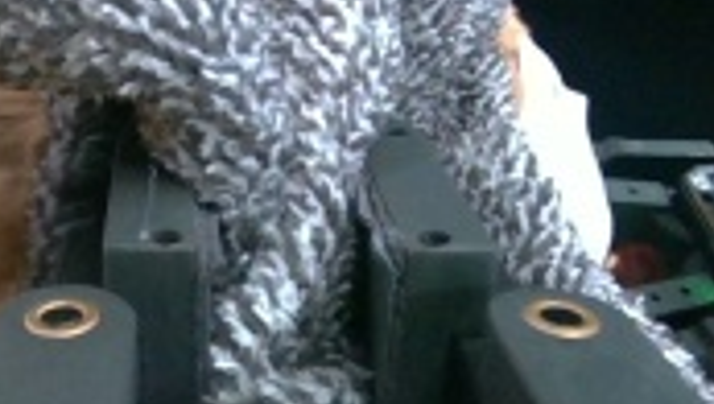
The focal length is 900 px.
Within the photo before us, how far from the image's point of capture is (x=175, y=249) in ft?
0.258

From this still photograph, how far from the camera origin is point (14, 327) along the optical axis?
0.229 ft

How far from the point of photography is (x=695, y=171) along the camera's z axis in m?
0.300

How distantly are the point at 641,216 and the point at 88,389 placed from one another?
0.855 feet

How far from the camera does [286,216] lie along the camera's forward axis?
0.297 ft

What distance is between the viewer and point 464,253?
0.082m

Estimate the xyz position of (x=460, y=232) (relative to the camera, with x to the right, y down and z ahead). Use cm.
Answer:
(0.9, 0.3, 8.4)

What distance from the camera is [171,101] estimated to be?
0.283ft

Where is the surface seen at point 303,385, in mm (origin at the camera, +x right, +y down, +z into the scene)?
(-5, 17, 85)

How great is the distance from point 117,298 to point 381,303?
0.082 ft

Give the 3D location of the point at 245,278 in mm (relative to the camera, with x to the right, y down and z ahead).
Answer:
(-11, 8, 89)

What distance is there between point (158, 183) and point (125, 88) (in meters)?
0.010

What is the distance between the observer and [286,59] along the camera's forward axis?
93 mm

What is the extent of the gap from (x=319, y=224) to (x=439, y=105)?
0.096 ft

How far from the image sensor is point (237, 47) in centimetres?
8.7

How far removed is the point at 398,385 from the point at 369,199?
0.019 meters

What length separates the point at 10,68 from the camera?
0.084m

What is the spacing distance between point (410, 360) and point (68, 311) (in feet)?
0.102
